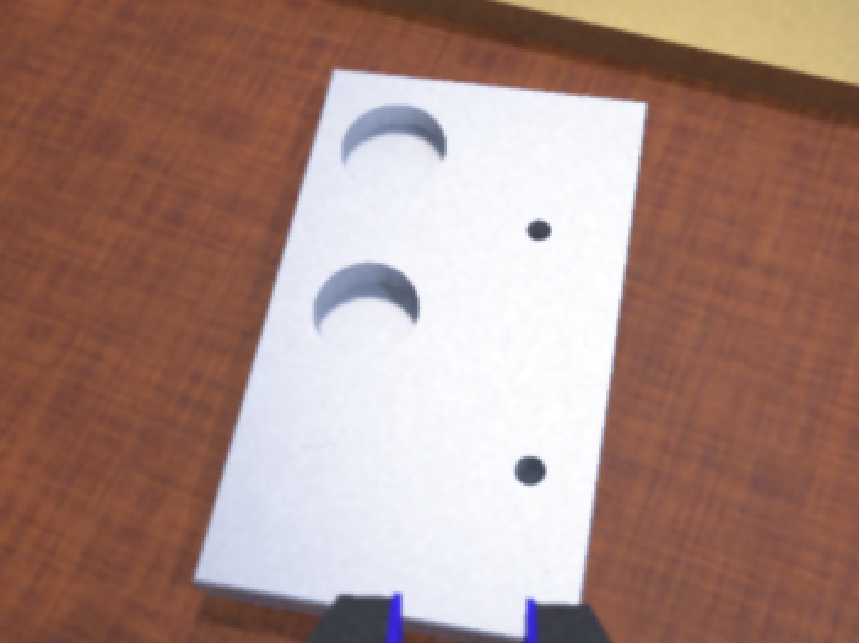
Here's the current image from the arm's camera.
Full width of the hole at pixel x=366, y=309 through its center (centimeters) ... 1.8
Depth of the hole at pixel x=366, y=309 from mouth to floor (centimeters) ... 0.8
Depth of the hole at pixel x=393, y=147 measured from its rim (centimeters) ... 0.6
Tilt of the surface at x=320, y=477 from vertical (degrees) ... 90
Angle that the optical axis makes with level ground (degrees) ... 64
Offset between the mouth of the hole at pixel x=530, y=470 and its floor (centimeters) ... 0.7
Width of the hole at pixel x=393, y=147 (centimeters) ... 1.9
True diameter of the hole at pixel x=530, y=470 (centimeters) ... 0.5
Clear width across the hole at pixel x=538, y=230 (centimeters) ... 0.4
